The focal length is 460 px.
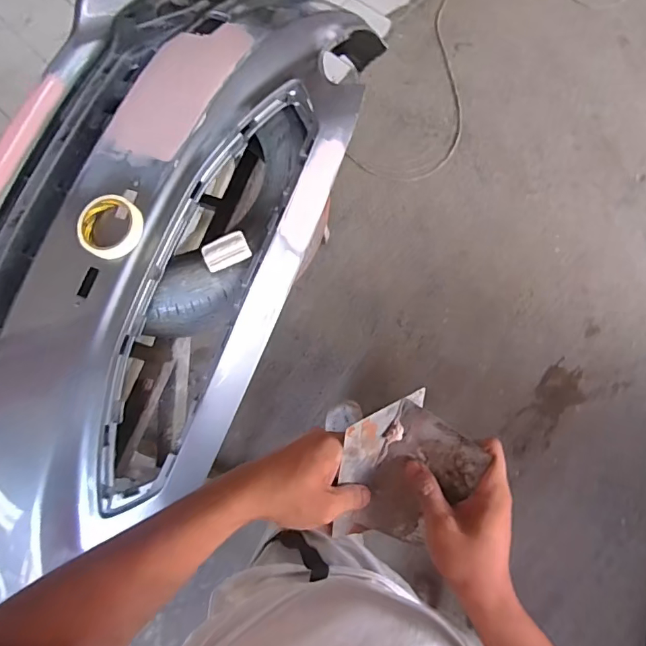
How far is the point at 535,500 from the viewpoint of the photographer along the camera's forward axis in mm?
1390

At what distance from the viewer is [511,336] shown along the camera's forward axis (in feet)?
5.048

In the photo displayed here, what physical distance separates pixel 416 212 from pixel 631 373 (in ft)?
2.958

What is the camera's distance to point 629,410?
1.429 metres

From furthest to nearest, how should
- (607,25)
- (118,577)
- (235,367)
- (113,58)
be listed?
1. (607,25)
2. (113,58)
3. (235,367)
4. (118,577)

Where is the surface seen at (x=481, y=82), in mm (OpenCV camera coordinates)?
(671, -1018, 1956)

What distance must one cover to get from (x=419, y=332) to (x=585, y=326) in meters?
0.546

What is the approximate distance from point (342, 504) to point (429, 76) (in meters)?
2.097

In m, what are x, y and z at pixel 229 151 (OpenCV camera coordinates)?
(-0.157, -0.289, 0.781)

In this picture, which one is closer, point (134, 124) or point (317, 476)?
point (317, 476)

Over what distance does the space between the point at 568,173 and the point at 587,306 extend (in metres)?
0.543

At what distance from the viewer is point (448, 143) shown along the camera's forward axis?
185.7 centimetres

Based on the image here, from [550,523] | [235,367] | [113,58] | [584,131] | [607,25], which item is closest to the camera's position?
[235,367]

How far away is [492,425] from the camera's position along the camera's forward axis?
1.468 metres

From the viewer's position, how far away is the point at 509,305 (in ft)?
5.112

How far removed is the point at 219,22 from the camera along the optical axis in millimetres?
863

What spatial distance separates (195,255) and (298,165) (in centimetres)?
23.1

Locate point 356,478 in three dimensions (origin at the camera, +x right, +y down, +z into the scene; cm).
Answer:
(3.0, 14.2, 42.1)

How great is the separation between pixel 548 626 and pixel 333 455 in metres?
1.275

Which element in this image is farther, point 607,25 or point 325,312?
point 607,25

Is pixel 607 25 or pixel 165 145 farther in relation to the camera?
pixel 607 25

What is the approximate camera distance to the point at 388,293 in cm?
164.9

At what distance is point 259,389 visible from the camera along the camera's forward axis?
1547 millimetres
